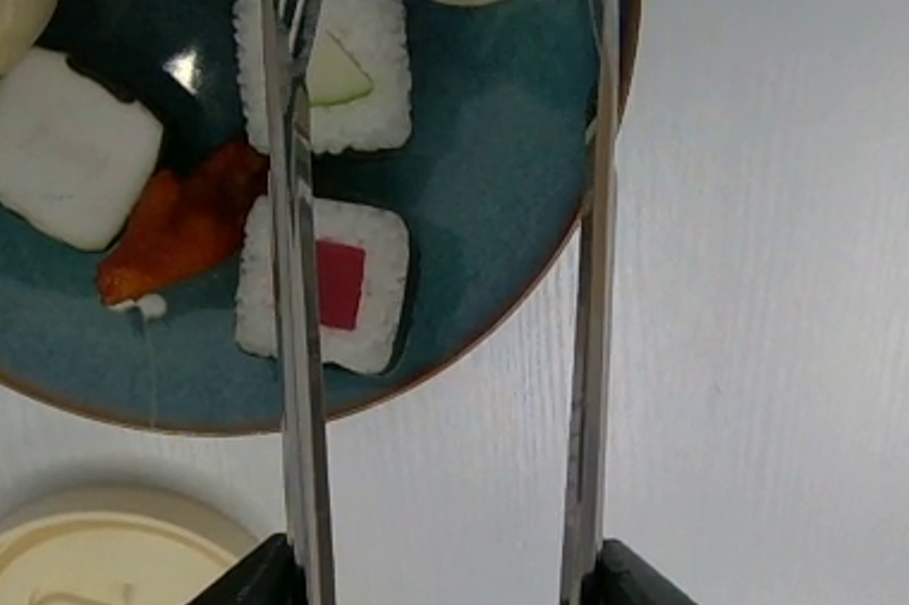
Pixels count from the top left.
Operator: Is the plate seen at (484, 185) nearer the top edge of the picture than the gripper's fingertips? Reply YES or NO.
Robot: YES
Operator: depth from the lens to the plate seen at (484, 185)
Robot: 246mm
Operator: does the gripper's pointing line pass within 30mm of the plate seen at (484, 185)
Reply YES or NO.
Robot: YES
